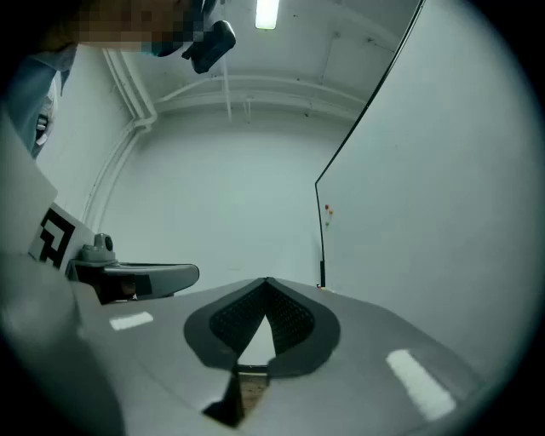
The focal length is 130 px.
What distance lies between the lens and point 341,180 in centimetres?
60.7

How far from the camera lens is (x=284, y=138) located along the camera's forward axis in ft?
5.33

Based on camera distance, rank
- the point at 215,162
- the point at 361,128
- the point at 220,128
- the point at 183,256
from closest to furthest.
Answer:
the point at 361,128 < the point at 183,256 < the point at 215,162 < the point at 220,128

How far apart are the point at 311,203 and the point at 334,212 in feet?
2.22

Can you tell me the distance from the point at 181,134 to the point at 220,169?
107.7cm

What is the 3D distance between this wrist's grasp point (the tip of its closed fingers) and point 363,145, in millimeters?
609

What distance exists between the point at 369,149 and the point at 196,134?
2068mm

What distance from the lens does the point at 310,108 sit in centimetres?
165.2

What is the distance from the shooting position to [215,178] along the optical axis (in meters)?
1.32

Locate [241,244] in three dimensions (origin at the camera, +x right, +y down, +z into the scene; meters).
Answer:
(-0.283, 0.253, 1.145)

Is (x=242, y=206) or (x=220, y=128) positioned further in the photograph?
(x=220, y=128)

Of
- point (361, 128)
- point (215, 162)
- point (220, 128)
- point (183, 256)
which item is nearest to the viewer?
point (361, 128)

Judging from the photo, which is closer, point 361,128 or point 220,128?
point 361,128

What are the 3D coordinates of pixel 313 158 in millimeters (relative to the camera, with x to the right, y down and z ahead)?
(544, -767, 1557)

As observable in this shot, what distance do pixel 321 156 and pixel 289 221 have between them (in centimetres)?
105.8

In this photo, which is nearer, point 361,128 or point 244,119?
point 361,128

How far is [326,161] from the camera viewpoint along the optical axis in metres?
1.57

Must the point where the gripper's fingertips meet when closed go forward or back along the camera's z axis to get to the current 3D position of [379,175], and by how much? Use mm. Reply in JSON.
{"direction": "forward", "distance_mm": 259}

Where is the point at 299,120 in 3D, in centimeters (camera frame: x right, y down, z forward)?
(44.9, -160.8, 181.7)

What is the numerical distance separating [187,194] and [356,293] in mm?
1608

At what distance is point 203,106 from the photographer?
5.420 ft

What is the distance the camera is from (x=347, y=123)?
6.297 feet

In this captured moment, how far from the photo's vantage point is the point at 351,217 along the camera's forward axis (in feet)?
1.76

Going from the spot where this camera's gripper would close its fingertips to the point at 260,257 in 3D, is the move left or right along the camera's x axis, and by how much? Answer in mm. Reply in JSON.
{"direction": "left", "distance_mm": 102}

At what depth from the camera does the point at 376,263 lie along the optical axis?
37.2 cm

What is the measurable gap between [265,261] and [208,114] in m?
2.42

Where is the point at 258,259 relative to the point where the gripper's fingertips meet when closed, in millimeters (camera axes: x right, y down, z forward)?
(-117, 326, 1013)
